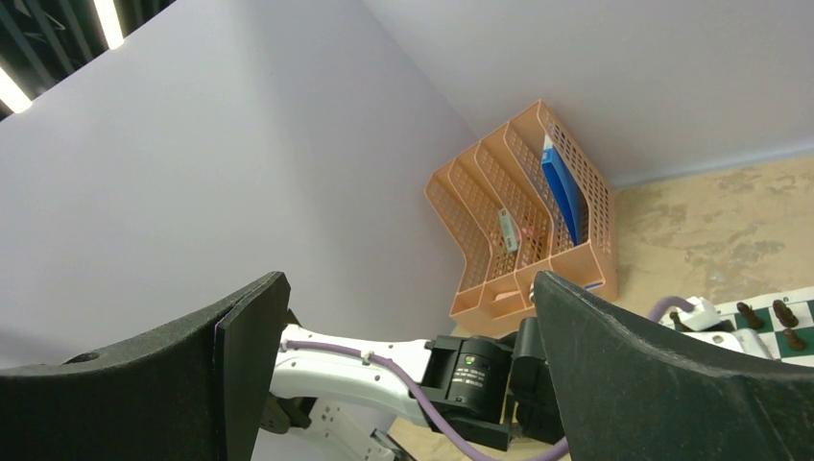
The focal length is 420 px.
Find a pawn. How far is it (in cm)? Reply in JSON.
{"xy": [750, 317], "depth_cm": 51.0}
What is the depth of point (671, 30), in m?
0.639
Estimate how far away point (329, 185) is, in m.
0.916
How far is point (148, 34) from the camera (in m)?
0.758
